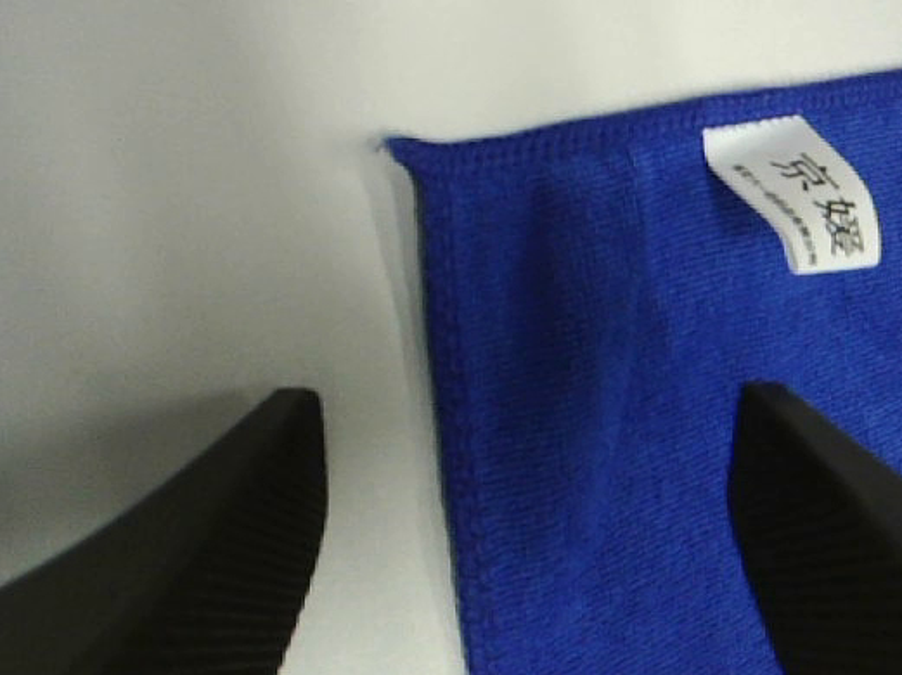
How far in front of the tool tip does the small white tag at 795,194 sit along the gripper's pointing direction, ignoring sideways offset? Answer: approximately 3.6 cm
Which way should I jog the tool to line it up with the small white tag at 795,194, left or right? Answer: right
